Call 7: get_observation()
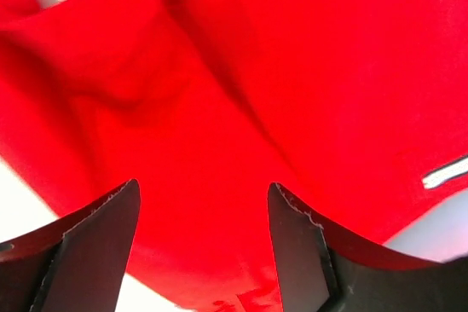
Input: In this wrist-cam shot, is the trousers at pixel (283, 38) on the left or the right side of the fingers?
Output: right
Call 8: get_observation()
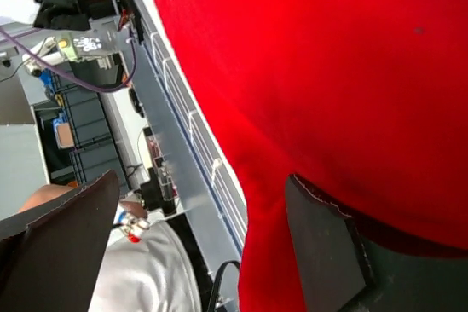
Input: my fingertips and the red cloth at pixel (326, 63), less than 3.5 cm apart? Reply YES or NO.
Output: NO.
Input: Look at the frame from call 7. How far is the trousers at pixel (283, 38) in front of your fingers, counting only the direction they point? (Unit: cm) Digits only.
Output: 9.8
